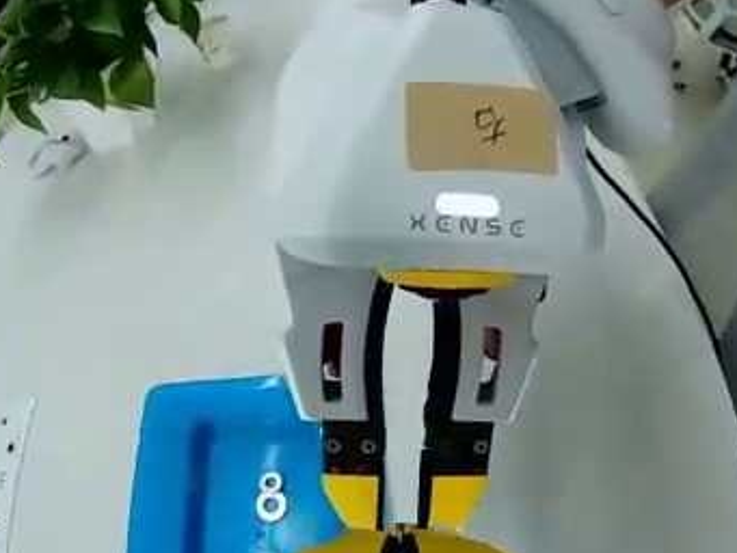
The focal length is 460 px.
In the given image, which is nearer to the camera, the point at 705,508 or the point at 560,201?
the point at 560,201

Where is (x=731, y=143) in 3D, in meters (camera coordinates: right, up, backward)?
(0.289, 0.119, -0.273)

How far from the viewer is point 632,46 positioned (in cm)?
6.7

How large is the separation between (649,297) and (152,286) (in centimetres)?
41.9

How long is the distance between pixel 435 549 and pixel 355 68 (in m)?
0.106

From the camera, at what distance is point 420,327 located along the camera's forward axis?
0.315 m

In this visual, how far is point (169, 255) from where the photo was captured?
40.7cm

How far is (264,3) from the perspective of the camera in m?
0.923

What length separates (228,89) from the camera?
24.21 inches

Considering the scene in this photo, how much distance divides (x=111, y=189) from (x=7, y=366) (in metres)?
0.254

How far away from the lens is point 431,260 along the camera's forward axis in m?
0.076

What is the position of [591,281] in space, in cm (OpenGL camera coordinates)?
(16.7, -0.1, -31.5)

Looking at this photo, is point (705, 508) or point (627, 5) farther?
point (705, 508)

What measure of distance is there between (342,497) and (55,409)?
317mm

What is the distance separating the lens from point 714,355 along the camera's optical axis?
25.8 cm

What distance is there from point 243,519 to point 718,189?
1.452ft

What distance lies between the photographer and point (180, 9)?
0.456 metres

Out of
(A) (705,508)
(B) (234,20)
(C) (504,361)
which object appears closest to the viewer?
(C) (504,361)

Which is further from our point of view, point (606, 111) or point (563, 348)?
point (563, 348)

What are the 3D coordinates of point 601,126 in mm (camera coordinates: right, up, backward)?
(49, 34, -85)

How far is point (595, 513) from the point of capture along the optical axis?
0.214 m

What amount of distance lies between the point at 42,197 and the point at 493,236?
2.339 feet

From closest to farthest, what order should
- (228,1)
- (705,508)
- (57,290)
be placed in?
(705,508) → (57,290) → (228,1)
